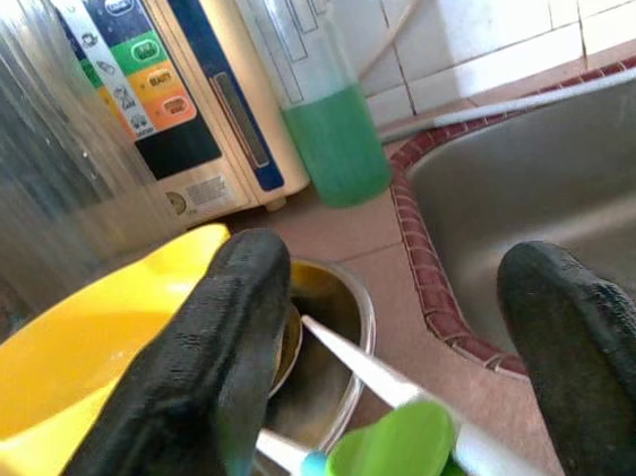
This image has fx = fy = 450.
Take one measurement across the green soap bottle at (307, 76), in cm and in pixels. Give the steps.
Physical span: about 5.4 cm
Endpoints: (275, 89), (348, 60)
Span in pixels = sqrt((348 - 275)^2 + (89 - 60)^2) = 79 px
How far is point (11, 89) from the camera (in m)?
0.216
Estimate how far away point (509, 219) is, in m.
0.453
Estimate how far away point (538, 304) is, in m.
0.086
